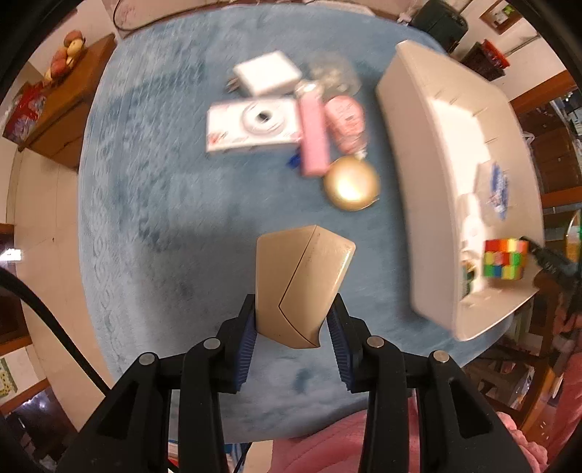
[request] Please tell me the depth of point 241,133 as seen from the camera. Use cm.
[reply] 19.6 cm
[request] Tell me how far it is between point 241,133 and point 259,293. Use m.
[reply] 0.164 m
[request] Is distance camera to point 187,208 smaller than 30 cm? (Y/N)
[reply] Y
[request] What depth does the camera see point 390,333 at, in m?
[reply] 0.230 m
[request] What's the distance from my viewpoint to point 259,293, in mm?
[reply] 102 mm
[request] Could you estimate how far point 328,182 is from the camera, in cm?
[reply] 21.0 cm
